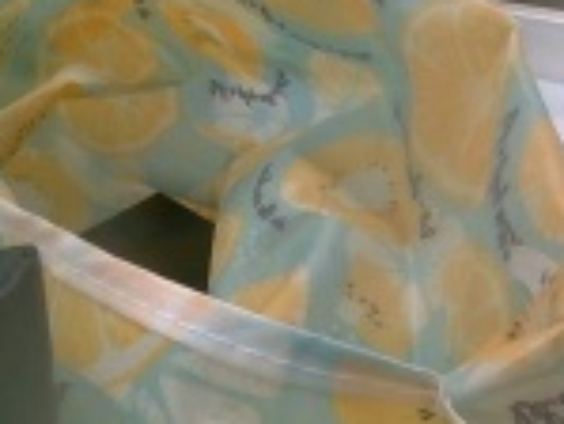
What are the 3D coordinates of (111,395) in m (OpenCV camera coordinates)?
(-0.026, 0.028, 0.130)

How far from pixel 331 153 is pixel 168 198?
0.301 ft

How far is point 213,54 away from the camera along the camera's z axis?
0.899ft

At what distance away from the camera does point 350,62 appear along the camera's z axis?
0.786 feet

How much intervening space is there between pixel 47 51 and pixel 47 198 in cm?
5.3

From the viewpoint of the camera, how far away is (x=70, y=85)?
0.298 m

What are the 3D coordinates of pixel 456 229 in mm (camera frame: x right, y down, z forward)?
(44, 4, 202)

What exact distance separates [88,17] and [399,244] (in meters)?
0.141

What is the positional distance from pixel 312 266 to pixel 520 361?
3.75 inches

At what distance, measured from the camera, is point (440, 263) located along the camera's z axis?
20.6 centimetres

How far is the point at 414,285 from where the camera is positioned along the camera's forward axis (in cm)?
21.1

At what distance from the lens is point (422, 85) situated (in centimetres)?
21.6

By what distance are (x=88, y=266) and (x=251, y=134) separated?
0.160m

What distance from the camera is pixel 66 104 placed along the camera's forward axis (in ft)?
0.991

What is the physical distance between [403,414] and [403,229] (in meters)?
0.114

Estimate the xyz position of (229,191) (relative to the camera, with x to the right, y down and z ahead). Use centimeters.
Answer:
(-1.6, -0.7, 26.9)

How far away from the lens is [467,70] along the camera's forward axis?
0.658ft

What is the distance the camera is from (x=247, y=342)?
12.1cm
